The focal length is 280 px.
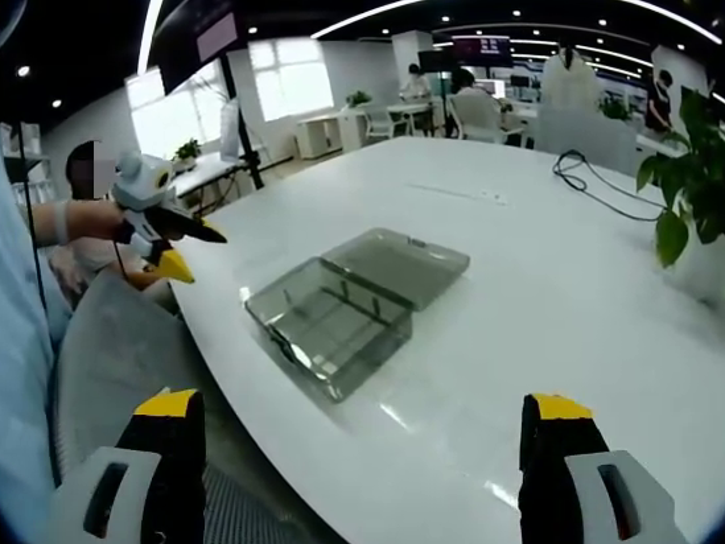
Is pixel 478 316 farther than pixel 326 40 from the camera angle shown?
No

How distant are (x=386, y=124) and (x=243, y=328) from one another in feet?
11.405

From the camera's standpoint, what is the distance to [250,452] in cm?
20.8

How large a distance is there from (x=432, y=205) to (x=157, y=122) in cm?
491.2

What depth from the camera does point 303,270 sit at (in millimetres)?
349

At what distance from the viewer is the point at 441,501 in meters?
0.148

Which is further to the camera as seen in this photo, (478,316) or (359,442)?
(478,316)

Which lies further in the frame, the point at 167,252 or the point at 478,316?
the point at 478,316

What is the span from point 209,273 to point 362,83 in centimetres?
599.4

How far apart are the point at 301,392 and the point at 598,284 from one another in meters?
0.397

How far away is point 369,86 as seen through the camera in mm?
5046

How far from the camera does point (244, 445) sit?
0.705 feet

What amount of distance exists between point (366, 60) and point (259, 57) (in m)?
2.334

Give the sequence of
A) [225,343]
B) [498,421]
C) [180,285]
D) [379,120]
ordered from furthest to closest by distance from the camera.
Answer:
[379,120] > [180,285] > [225,343] > [498,421]

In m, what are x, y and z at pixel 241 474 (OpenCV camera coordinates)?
(-0.109, 0.181, 0.184)

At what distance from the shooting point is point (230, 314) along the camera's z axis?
1.201 feet

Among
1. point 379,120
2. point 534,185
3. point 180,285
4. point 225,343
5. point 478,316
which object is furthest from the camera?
point 379,120

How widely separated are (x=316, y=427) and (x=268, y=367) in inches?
3.70

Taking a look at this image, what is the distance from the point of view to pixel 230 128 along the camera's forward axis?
84.8 centimetres

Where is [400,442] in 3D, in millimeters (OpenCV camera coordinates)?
(31, 139, 196)

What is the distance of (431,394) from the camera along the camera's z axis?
0.229 meters

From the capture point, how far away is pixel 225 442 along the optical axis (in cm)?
21.4

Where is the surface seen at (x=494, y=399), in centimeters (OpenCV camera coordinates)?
(11.6, 11.2, 20.9)
